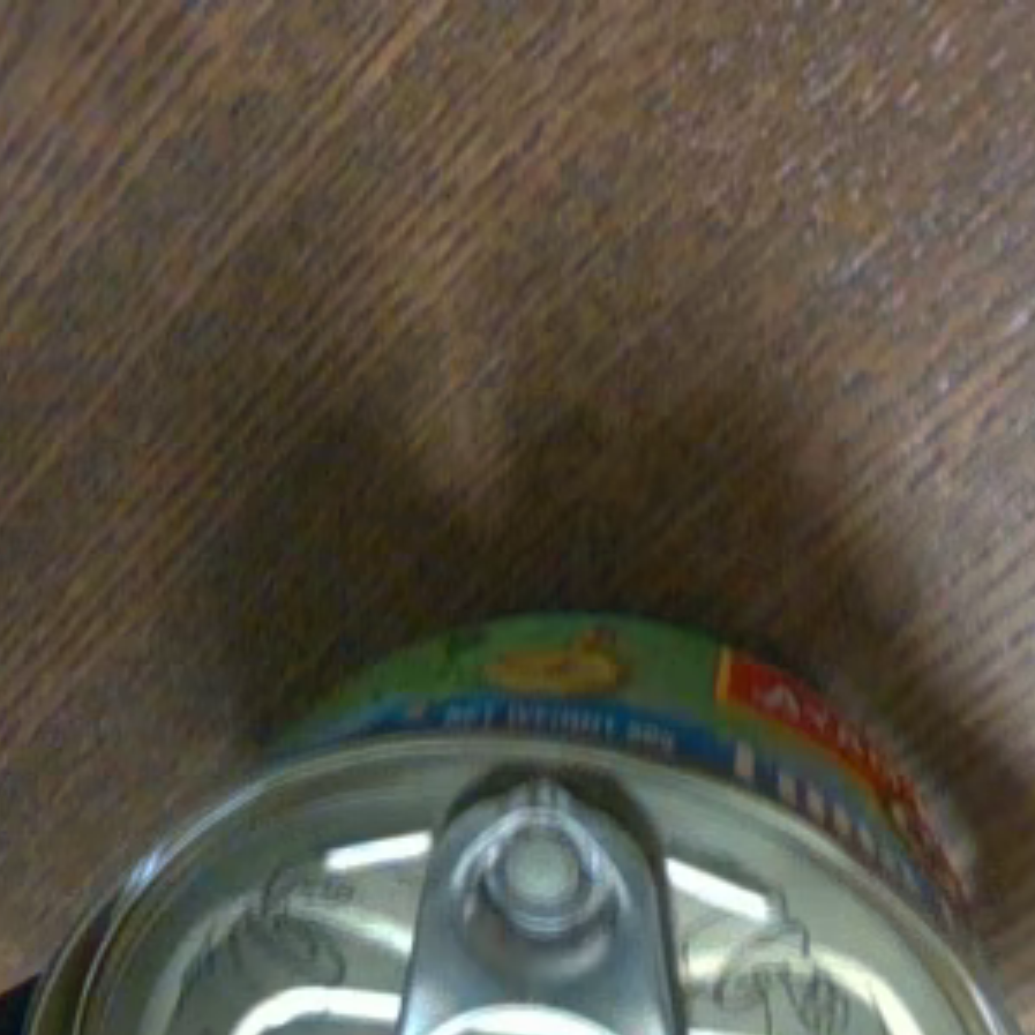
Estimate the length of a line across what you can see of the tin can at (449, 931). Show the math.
Real size ≈ 6.0 cm
Endpoints: (77, 931), (964, 931)
Size in pixels = 964 - 77 = 887 px
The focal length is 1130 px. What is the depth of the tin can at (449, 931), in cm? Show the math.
Depth = focal length * real size / size in pixels = 1130 * 6.0 / 887 = 7.6 cm
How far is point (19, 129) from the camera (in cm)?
9.4
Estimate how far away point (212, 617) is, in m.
0.105
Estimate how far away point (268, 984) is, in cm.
7.7
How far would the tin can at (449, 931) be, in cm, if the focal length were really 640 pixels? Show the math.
Depth = focal length * real size / size in pixels = 640 * 6.0 / 887 = 4.3 cm
